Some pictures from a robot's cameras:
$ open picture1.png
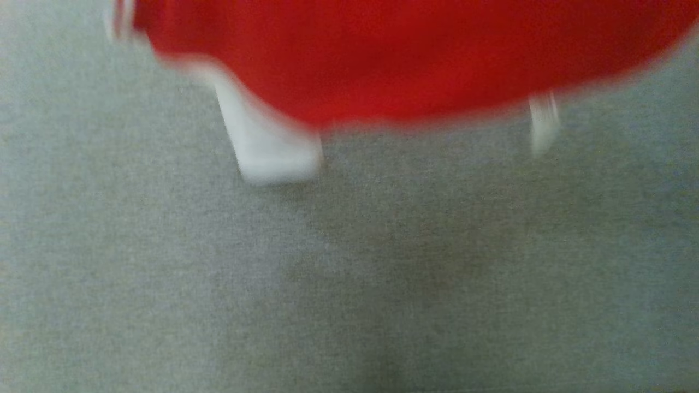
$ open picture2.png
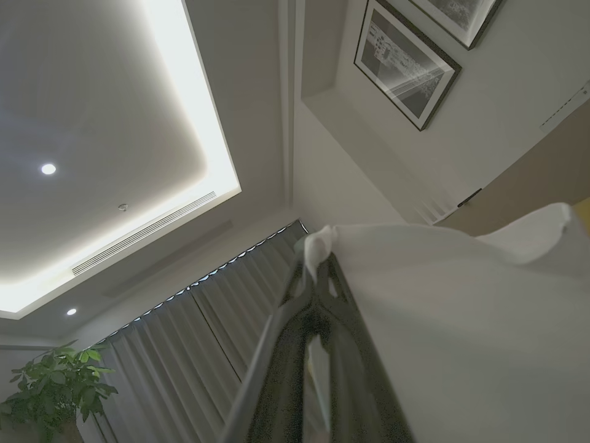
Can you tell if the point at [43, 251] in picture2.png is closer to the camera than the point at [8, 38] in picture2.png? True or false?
False

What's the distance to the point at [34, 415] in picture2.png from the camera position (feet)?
7.0

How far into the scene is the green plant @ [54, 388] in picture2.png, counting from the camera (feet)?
7.3

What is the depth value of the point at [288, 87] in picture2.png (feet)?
7.2

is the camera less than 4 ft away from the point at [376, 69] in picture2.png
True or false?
False

